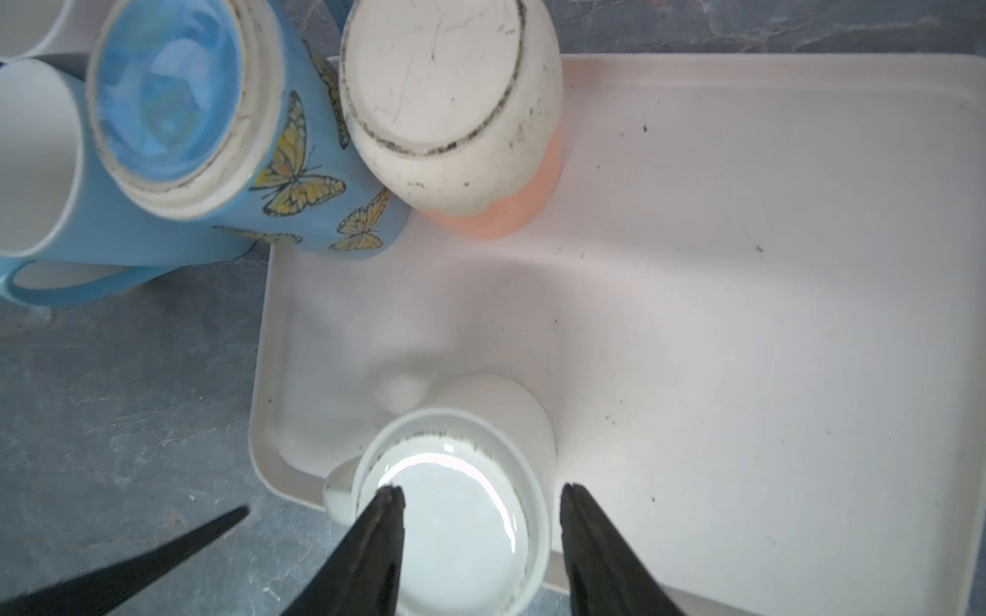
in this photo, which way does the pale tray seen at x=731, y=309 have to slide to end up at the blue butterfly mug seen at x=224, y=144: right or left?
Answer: left
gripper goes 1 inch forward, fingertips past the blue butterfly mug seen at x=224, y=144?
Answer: no
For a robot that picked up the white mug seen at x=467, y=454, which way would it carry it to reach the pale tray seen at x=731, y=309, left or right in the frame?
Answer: right
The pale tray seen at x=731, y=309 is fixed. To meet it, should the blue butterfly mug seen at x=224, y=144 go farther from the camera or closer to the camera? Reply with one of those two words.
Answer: farther
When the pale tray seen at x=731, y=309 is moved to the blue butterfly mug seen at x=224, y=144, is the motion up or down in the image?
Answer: up
